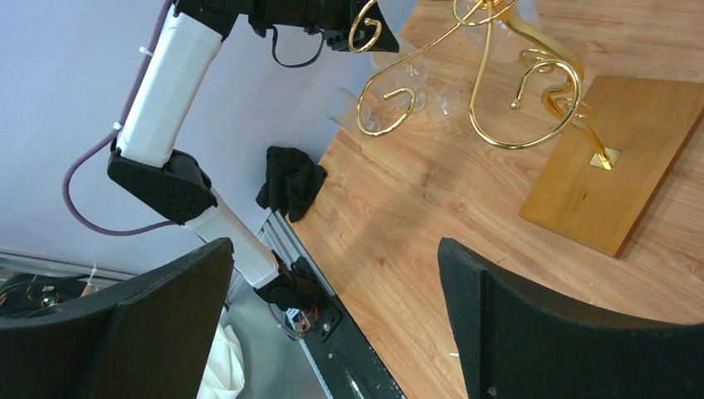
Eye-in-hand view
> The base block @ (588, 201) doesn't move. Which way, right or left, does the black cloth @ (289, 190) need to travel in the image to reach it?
right
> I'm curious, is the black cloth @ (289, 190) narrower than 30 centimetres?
yes
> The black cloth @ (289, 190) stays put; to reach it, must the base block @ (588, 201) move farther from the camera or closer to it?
farther
